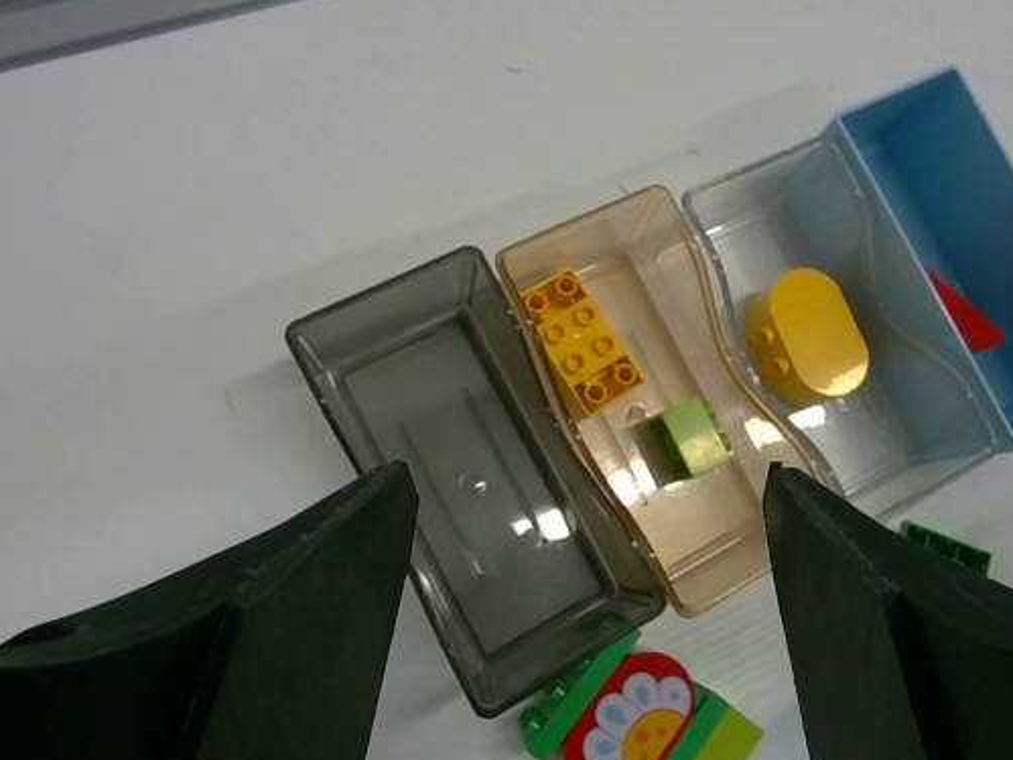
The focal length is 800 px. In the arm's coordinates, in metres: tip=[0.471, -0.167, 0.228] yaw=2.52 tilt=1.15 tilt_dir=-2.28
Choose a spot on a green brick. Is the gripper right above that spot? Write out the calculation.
Green brick: at (549, 720)
Where the gripper would land: (509, 556)
Error right in the image: about 0.015 m
Error up in the image: about -0.066 m
Image right, in the arm's axes = (cos(yaw), sin(yaw)) = (cos(2.52), sin(2.52)) = (-0.813, 0.582)
Image up, in the arm's axes = (-sin(yaw), cos(yaw)) = (-0.582, -0.813)
Move = error right * image right + error up * image up = 0.015 * (-0.813, 0.582) + (-0.066) * (-0.582, -0.813) = (0.026, 0.062) m
Target = tip + move = (0.471, -0.167) + (0.026, 0.062) = (0.497, -0.105) m
Distance to move = sqrt(0.026^2 + 0.062^2) = 0.067 m
Lined up (within 0.02 m)? 0.067 >= 0.02, so no
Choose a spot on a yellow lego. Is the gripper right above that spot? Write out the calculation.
Yellow lego: at (585, 352)
Where the gripper would land: (509, 556)
Error right in the image: about 0.030 m
Error up in the image: about 0.088 m
Image right, in the arm's axes = (cos(yaw), sin(yaw)) = (cos(2.52), sin(2.52)) = (-0.813, 0.582)
Image up, in the arm's axes = (-sin(yaw), cos(yaw)) = (-0.582, -0.813)
Move = error right * image right + error up * image up = 0.030 * (-0.813, 0.582) + 0.088 * (-0.582, -0.813) = (-0.076, -0.054) m
Target = tip + move = (0.471, -0.167) + (-0.076, -0.054) = (0.395, -0.221) m
Distance to move = sqrt((-0.076)^2 + (-0.054)^2) = 0.093 m
Lined up (within 0.02 m)? 0.093 >= 0.02, so no
